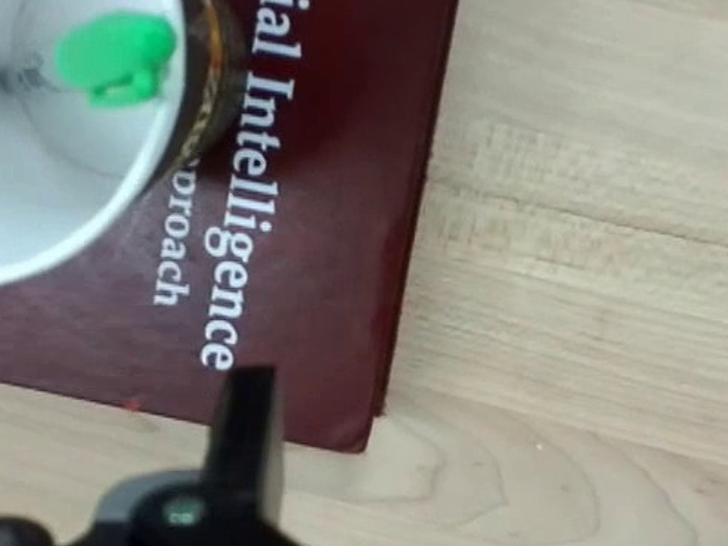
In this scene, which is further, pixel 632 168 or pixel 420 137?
pixel 632 168

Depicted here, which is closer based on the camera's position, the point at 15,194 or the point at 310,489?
the point at 15,194

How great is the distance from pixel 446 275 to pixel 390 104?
0.064 meters

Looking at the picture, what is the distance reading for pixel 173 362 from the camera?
0.307m

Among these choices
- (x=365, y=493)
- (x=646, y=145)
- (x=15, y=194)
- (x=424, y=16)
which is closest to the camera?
(x=15, y=194)

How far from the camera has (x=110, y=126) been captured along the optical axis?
0.296 m

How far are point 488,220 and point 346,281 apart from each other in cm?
5.4

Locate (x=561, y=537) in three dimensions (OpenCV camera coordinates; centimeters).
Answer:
(6.2, 8.4, 33.9)

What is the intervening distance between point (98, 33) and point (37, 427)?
0.202 m

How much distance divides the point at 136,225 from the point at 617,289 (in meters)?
0.143

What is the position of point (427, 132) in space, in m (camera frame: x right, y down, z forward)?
(0.017, -0.038, 0.293)

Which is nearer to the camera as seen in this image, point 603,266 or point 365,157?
point 365,157

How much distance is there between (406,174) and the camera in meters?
0.293

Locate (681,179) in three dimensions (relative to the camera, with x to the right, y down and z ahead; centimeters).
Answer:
(9.4, -2.8, 31.9)

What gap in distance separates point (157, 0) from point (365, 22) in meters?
0.056

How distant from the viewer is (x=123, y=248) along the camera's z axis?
304 mm

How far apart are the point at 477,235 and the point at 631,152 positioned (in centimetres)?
5.1

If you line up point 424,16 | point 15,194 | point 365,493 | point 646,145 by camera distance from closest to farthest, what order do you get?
point 15,194
point 424,16
point 646,145
point 365,493

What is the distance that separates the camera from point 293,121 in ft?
0.964

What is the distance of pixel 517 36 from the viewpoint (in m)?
0.319

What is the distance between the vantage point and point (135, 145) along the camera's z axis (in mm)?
297

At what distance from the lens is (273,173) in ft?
0.972

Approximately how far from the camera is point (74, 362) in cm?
31.0
